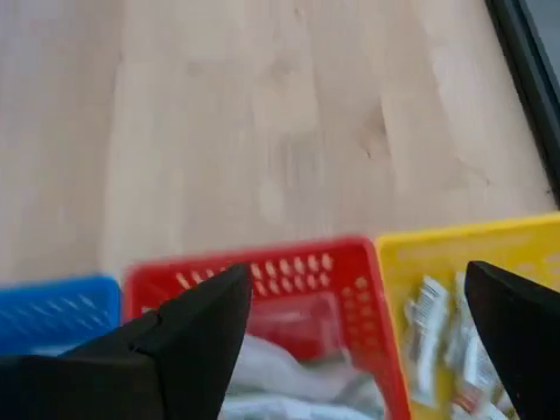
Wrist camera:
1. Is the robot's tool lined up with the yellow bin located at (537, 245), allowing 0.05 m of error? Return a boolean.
false
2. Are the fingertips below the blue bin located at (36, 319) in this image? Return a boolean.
false
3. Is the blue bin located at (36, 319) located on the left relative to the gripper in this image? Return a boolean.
true
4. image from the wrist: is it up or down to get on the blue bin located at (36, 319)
down
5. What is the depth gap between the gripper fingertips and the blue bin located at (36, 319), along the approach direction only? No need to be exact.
approx. 0.05 m
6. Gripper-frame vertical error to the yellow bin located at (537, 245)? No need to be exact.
down 0.03 m
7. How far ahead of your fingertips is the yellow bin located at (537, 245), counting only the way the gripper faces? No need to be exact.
approx. 0.09 m
